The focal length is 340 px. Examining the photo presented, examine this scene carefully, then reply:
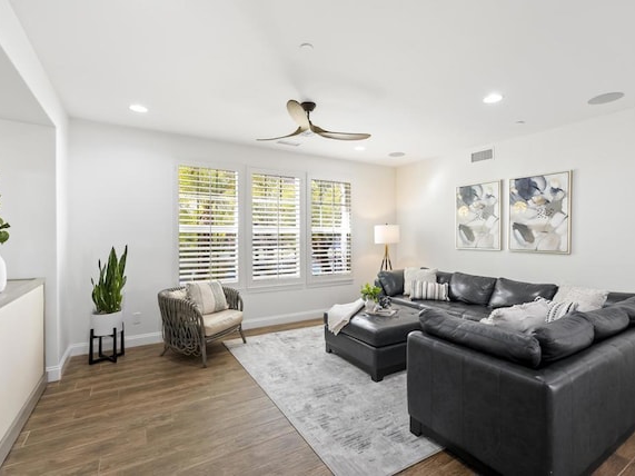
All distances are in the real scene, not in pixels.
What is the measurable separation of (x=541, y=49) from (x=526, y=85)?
0.62 m

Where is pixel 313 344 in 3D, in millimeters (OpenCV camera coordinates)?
(-48, 1361, 4362)

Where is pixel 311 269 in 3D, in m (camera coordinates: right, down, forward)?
(-0.08, 0.53, 5.71)

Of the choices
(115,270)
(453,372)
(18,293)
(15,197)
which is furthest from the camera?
(115,270)

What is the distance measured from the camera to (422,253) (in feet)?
19.7

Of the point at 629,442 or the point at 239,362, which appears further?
the point at 239,362

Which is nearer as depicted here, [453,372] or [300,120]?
[453,372]

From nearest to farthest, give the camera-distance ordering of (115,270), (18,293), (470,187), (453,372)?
(453,372)
(18,293)
(115,270)
(470,187)

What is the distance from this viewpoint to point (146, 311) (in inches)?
177

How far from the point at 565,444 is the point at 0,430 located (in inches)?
130

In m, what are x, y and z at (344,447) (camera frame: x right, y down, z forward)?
(0.18, 1.41, 2.27)

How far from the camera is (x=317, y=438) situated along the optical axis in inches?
93.9

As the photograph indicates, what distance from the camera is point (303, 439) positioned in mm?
2387

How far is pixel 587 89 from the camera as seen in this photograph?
3.04 m

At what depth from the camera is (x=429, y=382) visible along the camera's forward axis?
86.4 inches

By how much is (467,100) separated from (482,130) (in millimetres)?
1119

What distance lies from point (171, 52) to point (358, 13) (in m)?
1.44

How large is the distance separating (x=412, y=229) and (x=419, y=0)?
459 cm

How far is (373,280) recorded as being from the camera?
6.41 m

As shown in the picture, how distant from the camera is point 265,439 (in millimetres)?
2408

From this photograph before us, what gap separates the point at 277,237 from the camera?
536 cm

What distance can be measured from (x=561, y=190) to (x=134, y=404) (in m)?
5.08

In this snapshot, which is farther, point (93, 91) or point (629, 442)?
point (93, 91)
